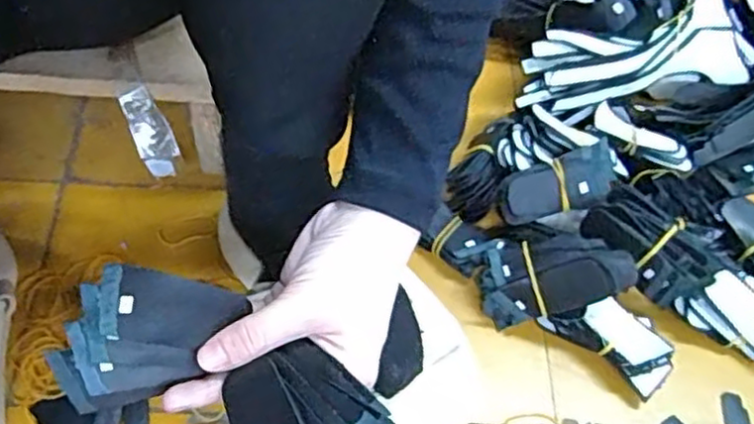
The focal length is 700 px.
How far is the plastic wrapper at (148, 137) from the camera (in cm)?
52.8
